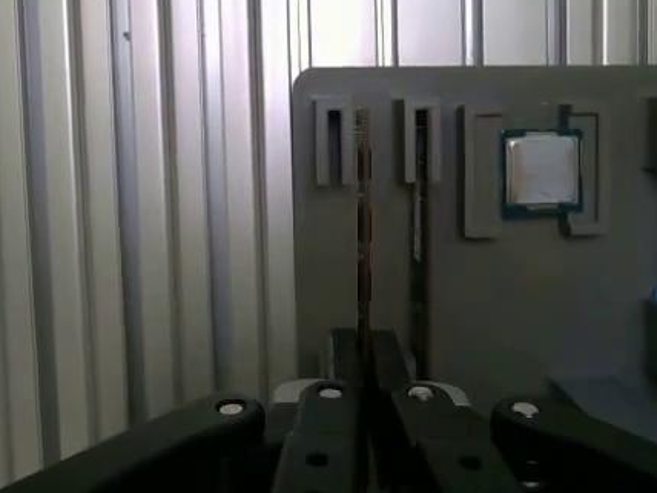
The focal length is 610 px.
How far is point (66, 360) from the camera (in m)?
0.273
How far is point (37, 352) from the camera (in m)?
0.273
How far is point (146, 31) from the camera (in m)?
0.267
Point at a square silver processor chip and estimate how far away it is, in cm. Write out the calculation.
Position in the image: (541, 157)
Edge pixels: (542, 131), (542, 208)
Apparent span = 208 − 131 = 77 px
True span ≈ 3.3 cm
Depth = focal length × true span ÷ apparent span = 610 × 3.3 ÷ 77 = 26.1 cm
